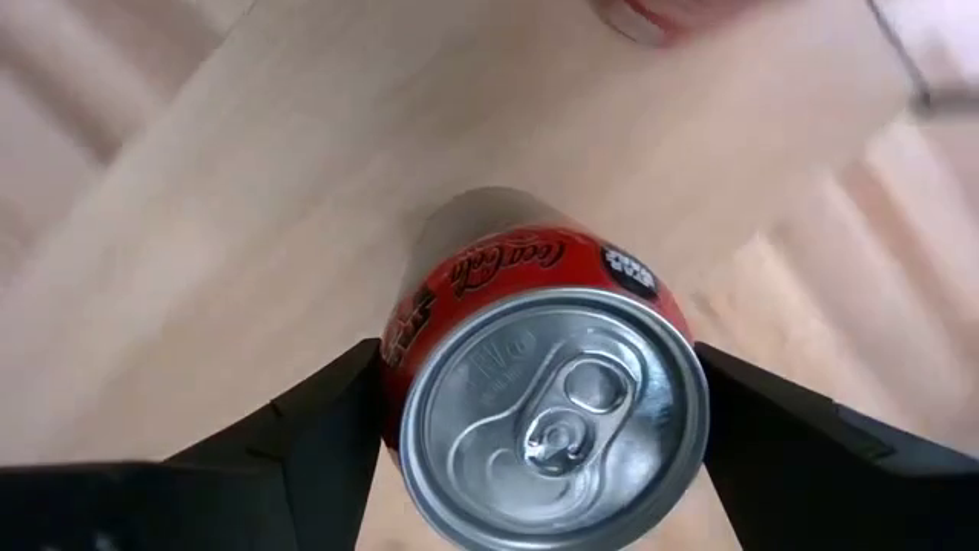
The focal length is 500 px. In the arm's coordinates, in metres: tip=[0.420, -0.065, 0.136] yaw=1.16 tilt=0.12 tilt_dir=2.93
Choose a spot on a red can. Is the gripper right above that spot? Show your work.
Red can: at (543, 368)
Going straight down, the gripper lands at: (545, 361)
Gap right in the picture ≈ -0.002 m
Gap up in the picture ≈ 0.010 m
Picture right, in the arm's axes = (cos(yaw), sin(yaw)) = (cos(1.16), sin(1.16)) = (0.399, 0.917)
Picture up, in the arm's axes = (-sin(yaw), cos(yaw)) = (-0.917, 0.399)
Move = gap right × picture right + gap up × picture up = -0.002 × (0.399, 0.917) + 0.010 × (-0.917, 0.399) = (-0.010, 0.002) m
New position = tip + move = (0.420, -0.065) + (-0.010, 0.002) = (0.410, -0.063) m
Distance to move = √((-0.010)² + 0.002²) = 0.010 m
Lined up (within 0.02 m)? 0.010 < 0.02, so yes
